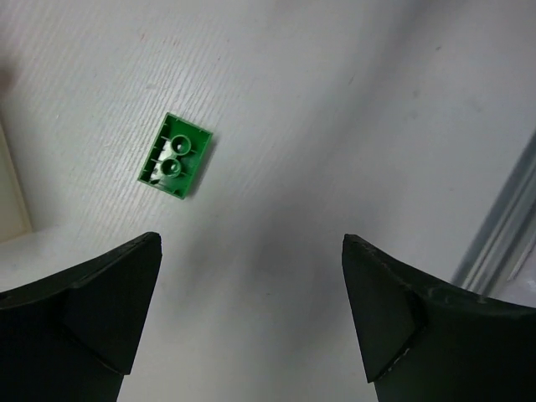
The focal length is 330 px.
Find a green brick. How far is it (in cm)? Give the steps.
Location: (173, 161)
Opposite edges: (161, 189), (190, 123)
Span in the image = √((190 - 161)² + (189 - 123)²) = 72 px
Actual span ≈ 4.8 cm
Depth = focal length · actual span / span in the image = 330 · 4.8 / 72 = 22.0 cm
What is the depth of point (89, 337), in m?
0.090
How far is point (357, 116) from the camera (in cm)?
24.6
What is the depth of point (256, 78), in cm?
23.4
